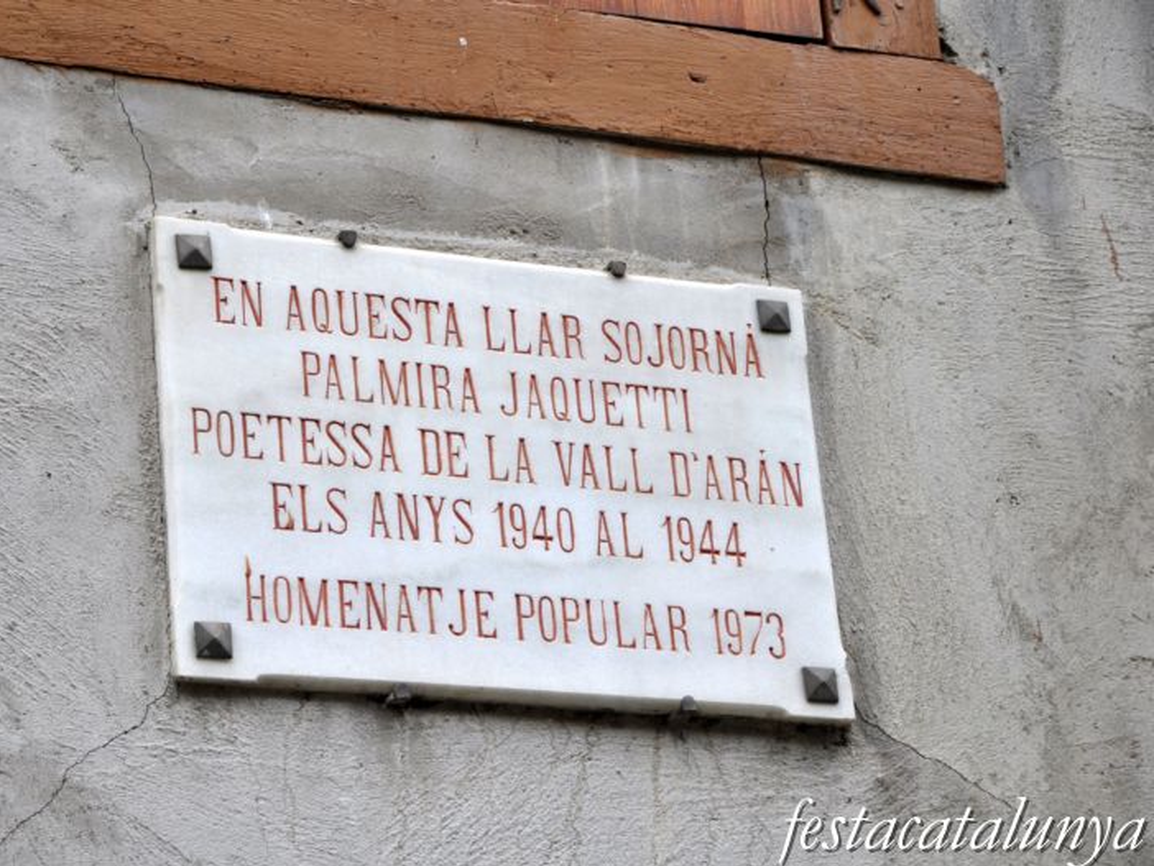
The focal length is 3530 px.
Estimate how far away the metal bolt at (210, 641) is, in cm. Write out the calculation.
Opposite edges: (213, 621), (213, 661)
True size ≈ 3.1 cm
Size in the image = 661 - 621 = 40 px
Depth = focal length · true size / size in the image = 3530 · 3.1 / 40 = 273.6 cm
